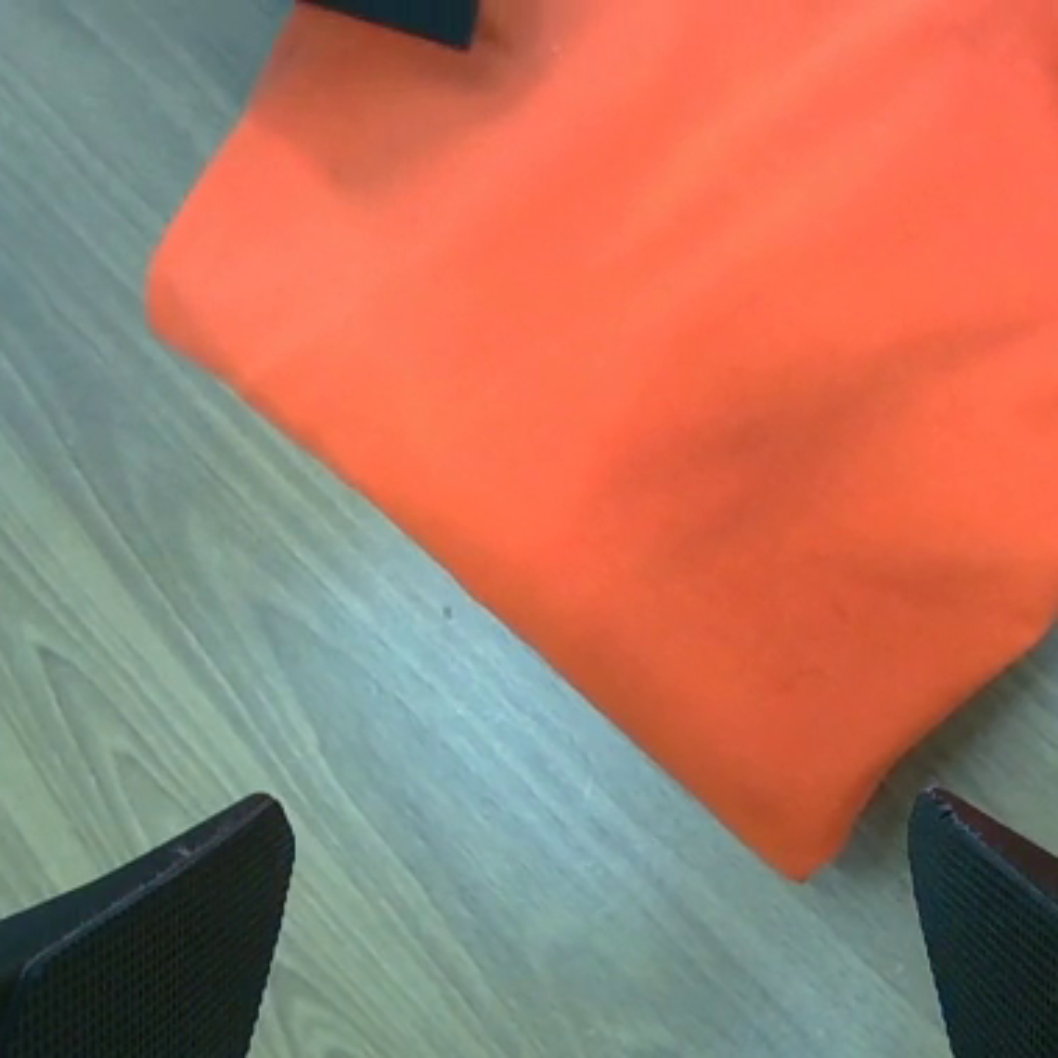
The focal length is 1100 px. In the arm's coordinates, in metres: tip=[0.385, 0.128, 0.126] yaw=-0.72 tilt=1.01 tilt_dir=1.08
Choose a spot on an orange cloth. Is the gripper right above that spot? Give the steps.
Orange cloth: pixel (769, 341)
Going straight down, the gripper lands at: (741, 806)
Gap right in the picture ≈ 0.010 m
Gap up in the picture ≈ 0.095 m
Picture right, in the arm's axes = (cos(yaw), sin(yaw)) = (cos(-0.72), sin(-0.72)) = (0.752, -0.659)
Picture up, in the arm's axes = (-sin(yaw), cos(yaw)) = (0.659, 0.752)
Move = gap right × picture right + gap up × picture up = 0.010 × (0.752, -0.659) + 0.095 × (0.659, 0.752) = (0.070, 0.065) m
New position = tip + move = (0.385, 0.128) + (0.070, 0.065) = (0.455, 0.193) m
Distance to move = √(0.070² + 0.065²) = 0.096 m
Lined up (within 0.02 m)? 0.096 ≥ 0.02, so no
